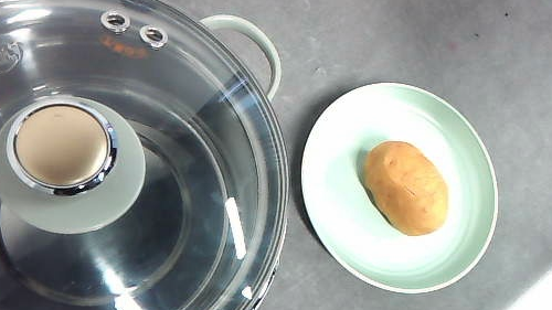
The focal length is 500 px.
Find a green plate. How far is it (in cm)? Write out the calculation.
Pixel: (373, 114)
Opposite edges: (351, 92), (448, 284)
Size in pixels = √((448 - 351)² + (284 - 92)²) = 215 px
Actual size ≈ 20.4 cm
Distance = focal length × actual size / size in pixels = 500 × 20.4 / 215 = 47.4 cm
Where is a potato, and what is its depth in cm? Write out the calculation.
Pixel: (407, 185)
Opposite edges: (377, 145), (435, 228)
Size in pixels = √((435 - 377)² + (228 - 145)²) = 101 px
Actual size ≈ 9.3 cm
Distance = focal length × actual size / size in pixels = 500 × 9.3 / 101 = 46.0 cm
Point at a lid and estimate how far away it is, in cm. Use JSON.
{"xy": [108, 147], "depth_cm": 23.6}
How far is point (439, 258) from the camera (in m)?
0.490
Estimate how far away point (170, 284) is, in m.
0.387
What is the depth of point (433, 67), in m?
0.542
